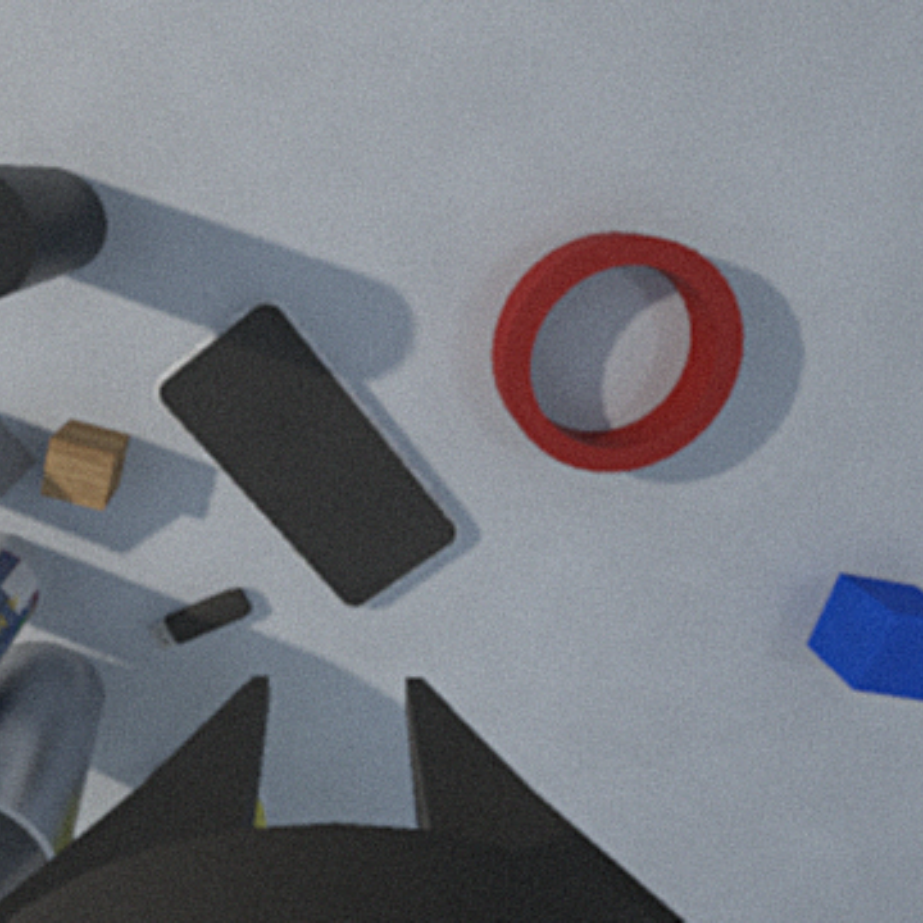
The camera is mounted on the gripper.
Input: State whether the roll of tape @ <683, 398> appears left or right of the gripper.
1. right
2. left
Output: 1. right
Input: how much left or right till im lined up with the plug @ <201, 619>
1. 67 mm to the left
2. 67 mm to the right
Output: 1. 67 mm to the left
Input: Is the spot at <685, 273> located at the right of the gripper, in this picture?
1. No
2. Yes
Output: 2. Yes
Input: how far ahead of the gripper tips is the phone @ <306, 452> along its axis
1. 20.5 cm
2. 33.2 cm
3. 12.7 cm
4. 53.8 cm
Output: 1. 20.5 cm
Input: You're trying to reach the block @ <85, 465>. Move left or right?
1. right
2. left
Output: 2. left
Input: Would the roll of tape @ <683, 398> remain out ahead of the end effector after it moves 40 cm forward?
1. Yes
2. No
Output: 2. No
